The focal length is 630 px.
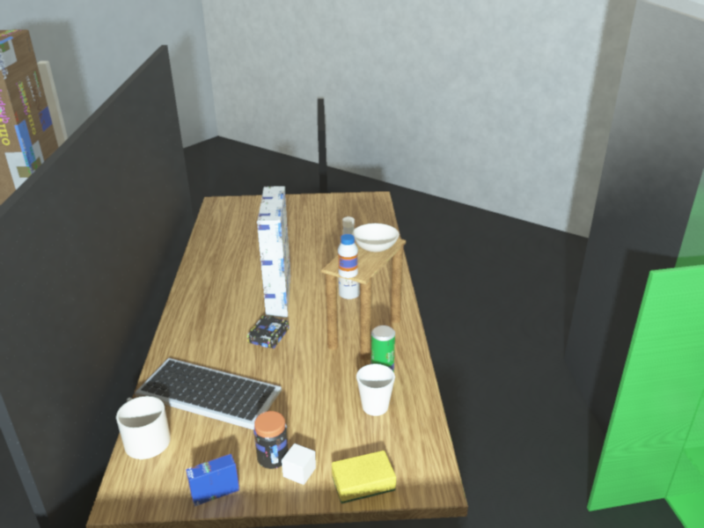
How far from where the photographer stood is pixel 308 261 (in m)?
1.946

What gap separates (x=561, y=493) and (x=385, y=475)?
1.317m

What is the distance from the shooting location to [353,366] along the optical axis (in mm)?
1514

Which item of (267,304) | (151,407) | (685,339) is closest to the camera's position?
(151,407)

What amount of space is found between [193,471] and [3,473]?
5.239 feet

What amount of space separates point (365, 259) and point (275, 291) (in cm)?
29.2

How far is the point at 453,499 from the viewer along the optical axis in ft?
3.874

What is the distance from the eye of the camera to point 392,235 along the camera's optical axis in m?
1.548

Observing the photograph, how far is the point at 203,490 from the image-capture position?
116.2cm

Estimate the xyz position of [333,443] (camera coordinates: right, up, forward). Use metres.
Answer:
(-0.037, -0.369, 1.304)

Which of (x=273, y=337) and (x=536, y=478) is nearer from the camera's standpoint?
(x=273, y=337)

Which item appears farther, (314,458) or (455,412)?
(455,412)

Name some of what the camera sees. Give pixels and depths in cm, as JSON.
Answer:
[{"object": "box", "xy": [275, 251], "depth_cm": 158.9}, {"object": "mug", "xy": [147, 436], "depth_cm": 124.8}, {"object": "sponge", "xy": [363, 477], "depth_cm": 117.9}, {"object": "keyboard", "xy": [209, 392], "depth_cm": 141.4}]

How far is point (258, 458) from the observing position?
1.244 meters

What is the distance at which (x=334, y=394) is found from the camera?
4.691 ft

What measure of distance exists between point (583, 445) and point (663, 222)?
3.089ft

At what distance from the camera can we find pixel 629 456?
2059mm

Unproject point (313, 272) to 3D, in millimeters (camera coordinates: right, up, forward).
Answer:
(-114, -25, 1891)
